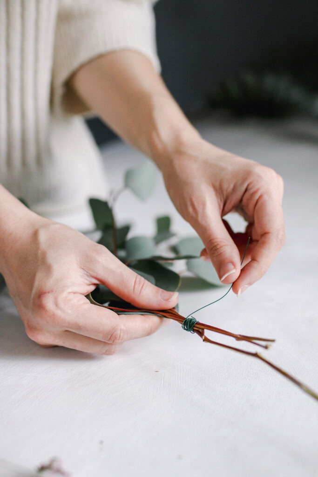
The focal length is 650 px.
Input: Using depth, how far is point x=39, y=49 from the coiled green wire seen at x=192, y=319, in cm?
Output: 37.5
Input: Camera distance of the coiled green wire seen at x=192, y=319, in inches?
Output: 19.0
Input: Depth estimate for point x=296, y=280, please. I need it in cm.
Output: 59.3
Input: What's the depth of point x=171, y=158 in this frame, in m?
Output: 0.583
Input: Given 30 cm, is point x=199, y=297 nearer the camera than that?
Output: nope
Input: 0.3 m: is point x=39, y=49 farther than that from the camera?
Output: yep
